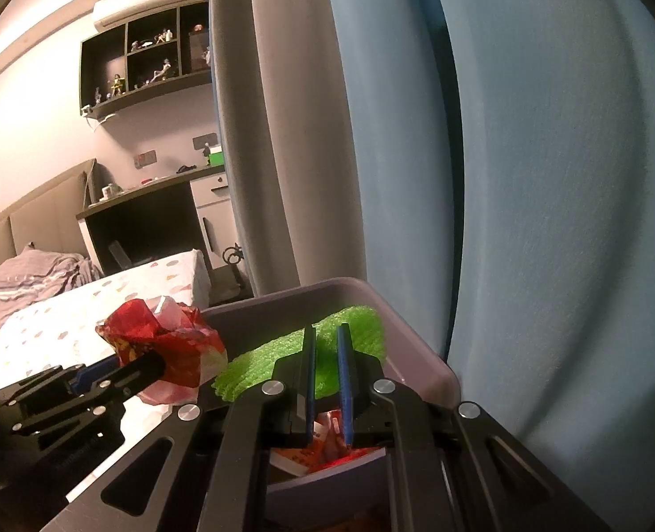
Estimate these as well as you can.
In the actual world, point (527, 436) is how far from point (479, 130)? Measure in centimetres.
17.5 cm

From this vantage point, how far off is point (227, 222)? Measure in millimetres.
1330 mm

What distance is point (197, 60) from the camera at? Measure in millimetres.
1186 mm

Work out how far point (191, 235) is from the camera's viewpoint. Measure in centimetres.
136.3 cm

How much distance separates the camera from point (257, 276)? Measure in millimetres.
464 mm

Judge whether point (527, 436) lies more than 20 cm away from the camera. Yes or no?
no

